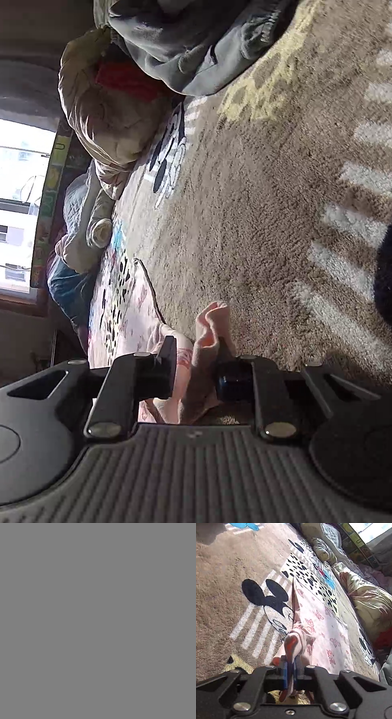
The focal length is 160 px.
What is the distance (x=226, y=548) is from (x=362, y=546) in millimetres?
1680

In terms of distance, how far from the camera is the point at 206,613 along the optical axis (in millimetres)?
210

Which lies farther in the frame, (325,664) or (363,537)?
(363,537)

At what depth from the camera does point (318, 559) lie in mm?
996

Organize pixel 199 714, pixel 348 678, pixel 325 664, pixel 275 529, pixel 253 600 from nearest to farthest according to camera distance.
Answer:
pixel 199 714, pixel 348 678, pixel 253 600, pixel 325 664, pixel 275 529

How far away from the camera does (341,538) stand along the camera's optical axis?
157.6 cm

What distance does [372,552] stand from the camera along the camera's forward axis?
5.159 ft

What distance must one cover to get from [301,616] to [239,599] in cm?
16.9

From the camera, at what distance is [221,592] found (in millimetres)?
251

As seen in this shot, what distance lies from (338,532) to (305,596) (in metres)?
1.272

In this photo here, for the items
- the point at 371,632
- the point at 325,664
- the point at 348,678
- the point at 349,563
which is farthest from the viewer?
the point at 349,563

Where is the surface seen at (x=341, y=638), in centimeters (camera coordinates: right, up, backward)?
(16.5, -6.1, -53.6)

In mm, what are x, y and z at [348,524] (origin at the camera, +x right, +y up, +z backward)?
(598, 1039, -1449)

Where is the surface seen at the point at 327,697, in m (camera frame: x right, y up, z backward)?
(0.016, -0.035, -0.067)

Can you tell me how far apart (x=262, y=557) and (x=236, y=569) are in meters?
0.143

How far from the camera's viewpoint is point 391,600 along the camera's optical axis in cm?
82.8

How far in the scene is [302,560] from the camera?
2.306ft

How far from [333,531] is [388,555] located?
762mm

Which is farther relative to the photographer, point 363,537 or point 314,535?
point 363,537

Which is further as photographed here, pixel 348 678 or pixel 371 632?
pixel 371 632

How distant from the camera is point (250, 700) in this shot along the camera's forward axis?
6.3 centimetres

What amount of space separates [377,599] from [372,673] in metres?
0.457

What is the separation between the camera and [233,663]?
202 mm
